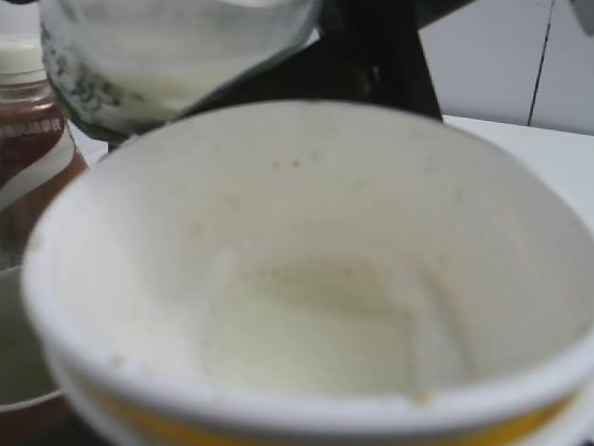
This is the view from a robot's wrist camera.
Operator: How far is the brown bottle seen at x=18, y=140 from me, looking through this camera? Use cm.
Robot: 24.3
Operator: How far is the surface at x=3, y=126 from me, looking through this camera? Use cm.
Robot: 24.0
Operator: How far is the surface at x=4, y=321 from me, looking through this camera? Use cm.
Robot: 21.0
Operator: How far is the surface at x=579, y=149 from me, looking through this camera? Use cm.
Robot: 57.9
